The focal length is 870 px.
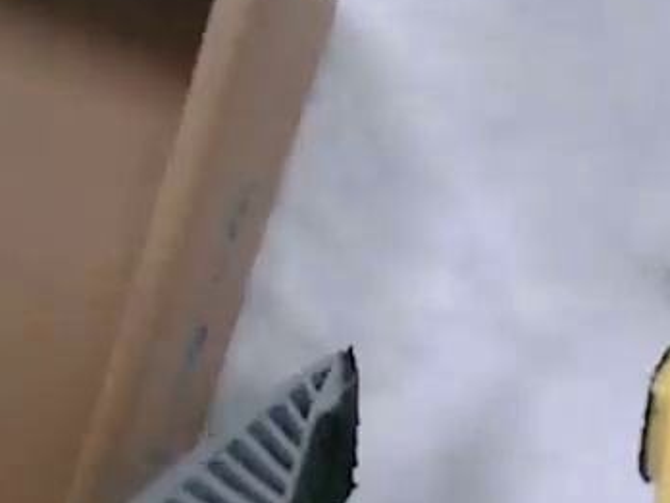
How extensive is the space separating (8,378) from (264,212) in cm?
6.5

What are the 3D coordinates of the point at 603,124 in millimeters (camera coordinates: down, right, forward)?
(-25, 52, 165)

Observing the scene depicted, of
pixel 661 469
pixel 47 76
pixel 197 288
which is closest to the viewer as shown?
pixel 661 469

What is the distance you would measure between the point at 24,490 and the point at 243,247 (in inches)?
2.89

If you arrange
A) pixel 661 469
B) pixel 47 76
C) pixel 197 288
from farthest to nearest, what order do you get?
pixel 47 76
pixel 197 288
pixel 661 469

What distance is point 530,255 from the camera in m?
0.172

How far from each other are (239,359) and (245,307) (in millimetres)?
11

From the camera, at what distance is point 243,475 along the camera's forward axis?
10.8 cm

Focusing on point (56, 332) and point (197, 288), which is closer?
point (197, 288)

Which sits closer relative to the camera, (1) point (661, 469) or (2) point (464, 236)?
(1) point (661, 469)

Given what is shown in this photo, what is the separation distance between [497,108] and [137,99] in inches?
2.79

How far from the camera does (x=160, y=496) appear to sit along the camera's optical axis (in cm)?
10.3

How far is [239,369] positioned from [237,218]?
43 millimetres

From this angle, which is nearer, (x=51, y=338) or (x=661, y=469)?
(x=661, y=469)

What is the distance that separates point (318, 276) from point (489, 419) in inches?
1.82

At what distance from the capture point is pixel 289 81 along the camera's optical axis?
154mm

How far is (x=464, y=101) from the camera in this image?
0.169m

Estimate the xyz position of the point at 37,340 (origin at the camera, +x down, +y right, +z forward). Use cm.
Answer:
(1.8, -6.1, 18.6)

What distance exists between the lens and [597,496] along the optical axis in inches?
6.96

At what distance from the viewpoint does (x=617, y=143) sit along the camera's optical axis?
0.542 ft

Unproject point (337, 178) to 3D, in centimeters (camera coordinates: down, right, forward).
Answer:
(-1.5, 0.1, 17.5)

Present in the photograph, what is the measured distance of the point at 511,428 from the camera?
0.178 meters

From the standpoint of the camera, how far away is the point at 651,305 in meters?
0.169
